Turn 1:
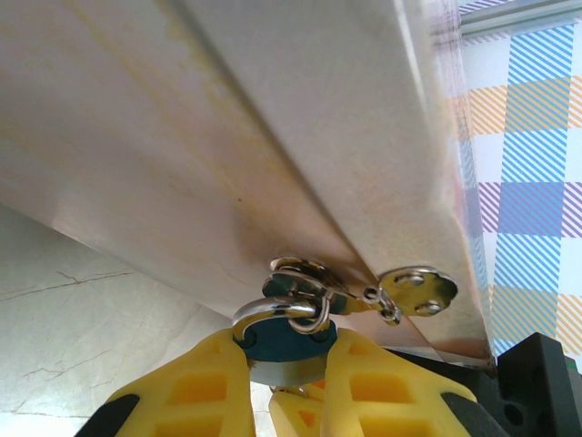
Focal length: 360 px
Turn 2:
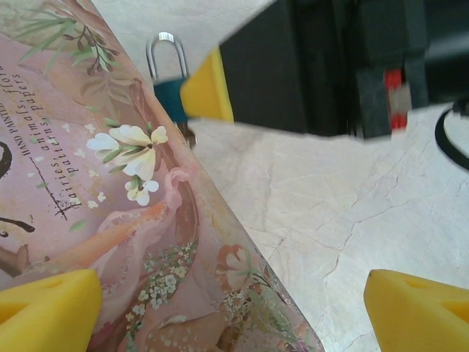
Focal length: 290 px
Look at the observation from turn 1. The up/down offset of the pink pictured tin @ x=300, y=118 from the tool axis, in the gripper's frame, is 0.065m up.
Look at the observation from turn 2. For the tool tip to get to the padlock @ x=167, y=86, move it 0.035m to the left, 0.048m up and 0.094m forward.
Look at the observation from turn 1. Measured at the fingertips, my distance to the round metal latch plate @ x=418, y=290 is 0.041m.
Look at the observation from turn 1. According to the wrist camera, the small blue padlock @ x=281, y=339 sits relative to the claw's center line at 0.012m up.
